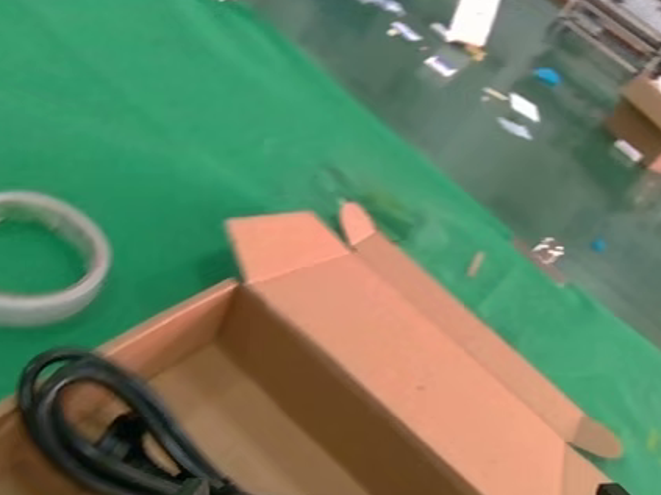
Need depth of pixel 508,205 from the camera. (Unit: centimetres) 262.0 cm from the camera.
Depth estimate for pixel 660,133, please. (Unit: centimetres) About 358.1 cm.
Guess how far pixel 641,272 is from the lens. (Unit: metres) 2.814 m from the camera.
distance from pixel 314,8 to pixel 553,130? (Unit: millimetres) Around 1590 mm.
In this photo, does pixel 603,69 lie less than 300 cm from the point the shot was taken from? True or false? false
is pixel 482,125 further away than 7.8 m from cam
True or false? false
